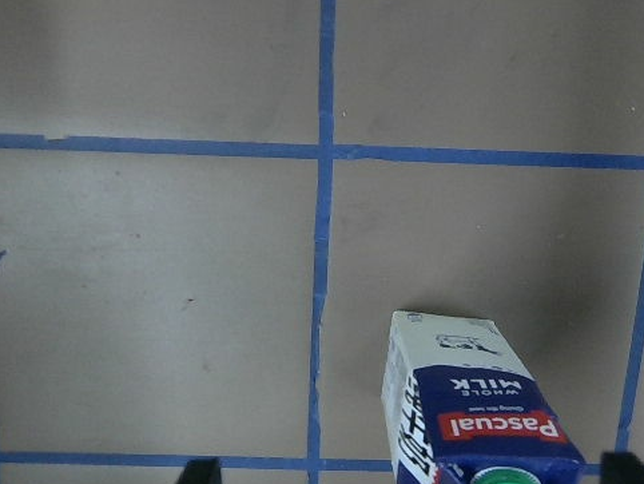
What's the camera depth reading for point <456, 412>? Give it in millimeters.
299 mm from the camera.

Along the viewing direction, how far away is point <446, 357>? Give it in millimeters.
354 mm, roughly.

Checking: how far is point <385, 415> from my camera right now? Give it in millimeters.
The depth is 469 mm.

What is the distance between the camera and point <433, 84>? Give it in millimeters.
414 mm from the camera.

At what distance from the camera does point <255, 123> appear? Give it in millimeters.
It's about 424 mm away.

